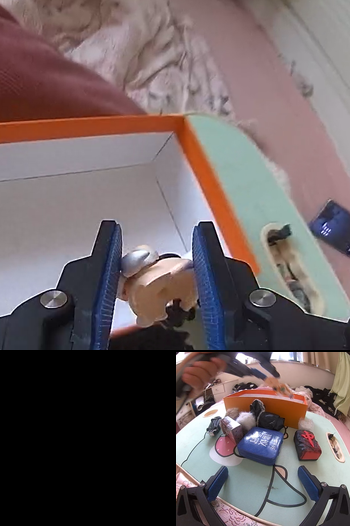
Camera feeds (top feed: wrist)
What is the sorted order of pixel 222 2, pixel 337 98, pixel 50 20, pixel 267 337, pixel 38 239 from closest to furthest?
pixel 267 337 < pixel 38 239 < pixel 50 20 < pixel 337 98 < pixel 222 2

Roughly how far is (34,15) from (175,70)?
279mm

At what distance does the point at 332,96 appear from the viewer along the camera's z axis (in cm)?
83.7

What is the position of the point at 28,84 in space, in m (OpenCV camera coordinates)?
(-0.112, -0.069, 0.246)

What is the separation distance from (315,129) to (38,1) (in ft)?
2.204

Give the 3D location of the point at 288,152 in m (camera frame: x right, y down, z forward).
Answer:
(0.239, -0.045, 0.706)

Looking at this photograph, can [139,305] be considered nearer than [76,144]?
Yes

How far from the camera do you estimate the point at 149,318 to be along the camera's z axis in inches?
4.33

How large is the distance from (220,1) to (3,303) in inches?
38.23

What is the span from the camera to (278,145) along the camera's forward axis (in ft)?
2.297

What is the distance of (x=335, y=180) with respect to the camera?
73.9cm

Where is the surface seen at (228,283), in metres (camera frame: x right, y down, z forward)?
(0.014, 0.028, 0.087)

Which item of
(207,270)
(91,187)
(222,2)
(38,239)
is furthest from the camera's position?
(222,2)

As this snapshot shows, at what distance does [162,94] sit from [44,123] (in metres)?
0.407

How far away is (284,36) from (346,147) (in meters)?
0.370

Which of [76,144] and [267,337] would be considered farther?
[76,144]

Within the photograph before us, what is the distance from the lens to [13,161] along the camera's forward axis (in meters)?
0.208

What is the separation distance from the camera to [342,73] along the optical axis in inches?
31.91

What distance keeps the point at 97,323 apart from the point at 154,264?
0.044 m

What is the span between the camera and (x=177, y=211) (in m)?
0.257

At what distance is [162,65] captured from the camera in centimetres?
61.1

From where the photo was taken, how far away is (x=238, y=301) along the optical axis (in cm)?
8.0
